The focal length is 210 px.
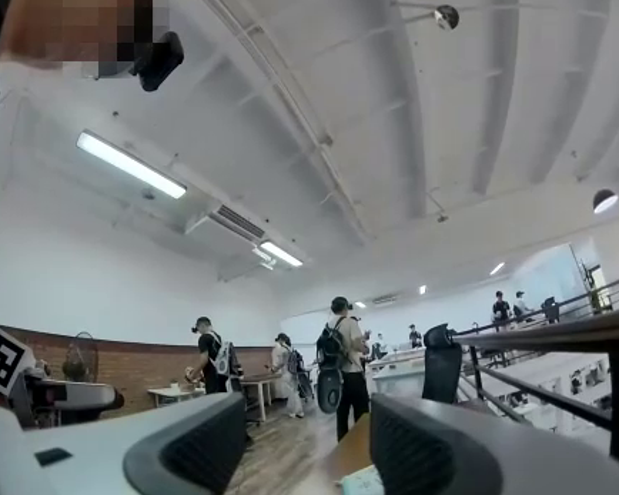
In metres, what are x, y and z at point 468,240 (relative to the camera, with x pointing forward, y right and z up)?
(3.883, 3.236, 0.252)

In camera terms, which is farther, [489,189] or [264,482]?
[489,189]

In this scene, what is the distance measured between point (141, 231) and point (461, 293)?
634.2 cm

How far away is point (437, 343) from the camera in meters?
1.27

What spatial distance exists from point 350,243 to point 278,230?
1.73m

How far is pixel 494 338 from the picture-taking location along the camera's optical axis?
2.498ft

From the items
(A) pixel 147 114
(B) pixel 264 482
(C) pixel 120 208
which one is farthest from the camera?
(C) pixel 120 208

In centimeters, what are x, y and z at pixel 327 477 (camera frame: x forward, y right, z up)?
(37.6, 5.4, -60.7)

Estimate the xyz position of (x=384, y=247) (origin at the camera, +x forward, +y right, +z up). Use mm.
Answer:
(4589, 1629, 28)

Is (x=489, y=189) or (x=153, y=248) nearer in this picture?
(x=153, y=248)

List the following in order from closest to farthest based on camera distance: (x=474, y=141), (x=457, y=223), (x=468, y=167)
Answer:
1. (x=474, y=141)
2. (x=468, y=167)
3. (x=457, y=223)

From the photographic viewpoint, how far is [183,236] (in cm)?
331.7

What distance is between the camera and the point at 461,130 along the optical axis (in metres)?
2.73

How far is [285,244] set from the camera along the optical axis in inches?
166.43

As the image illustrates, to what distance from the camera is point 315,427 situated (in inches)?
93.13

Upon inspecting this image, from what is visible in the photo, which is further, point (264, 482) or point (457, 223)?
point (457, 223)

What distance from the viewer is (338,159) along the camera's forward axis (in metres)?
2.97

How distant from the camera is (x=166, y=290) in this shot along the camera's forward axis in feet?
9.86

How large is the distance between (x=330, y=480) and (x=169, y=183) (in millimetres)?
2580

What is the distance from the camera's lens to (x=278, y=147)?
260.5 cm

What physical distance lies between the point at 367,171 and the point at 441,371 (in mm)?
2880

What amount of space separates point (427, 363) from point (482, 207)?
4147mm

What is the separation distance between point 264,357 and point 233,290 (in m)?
1.72
